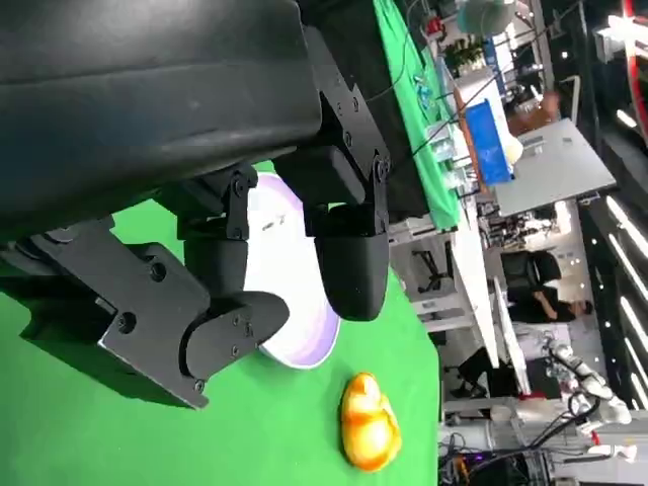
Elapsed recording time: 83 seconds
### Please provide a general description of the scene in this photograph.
A black robotic gripper extends over a bright green surface that holds a pale bowl-like dish and a golden-brown bread-like item. The background appears rotated sideways and shows a cluttered indoor workspace with tables, seated people, robotic equipment and bright ceiling lights.

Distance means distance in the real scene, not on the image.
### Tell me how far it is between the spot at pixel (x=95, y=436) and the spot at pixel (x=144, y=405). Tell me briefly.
It's about 3.2 cm.

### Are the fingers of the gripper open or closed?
The fingers of the gripper are open, with a gap between them.

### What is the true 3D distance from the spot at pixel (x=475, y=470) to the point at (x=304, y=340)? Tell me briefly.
Estimated: 251.7 cm.

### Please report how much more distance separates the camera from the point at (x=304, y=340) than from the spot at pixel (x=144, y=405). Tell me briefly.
My estimate is 16.3 cm.

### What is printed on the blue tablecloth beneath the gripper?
The surface beneath the gripper is green rather than blue, and no print is visible on it.

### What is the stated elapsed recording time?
The stated elapsed recording time is 83 seconds.

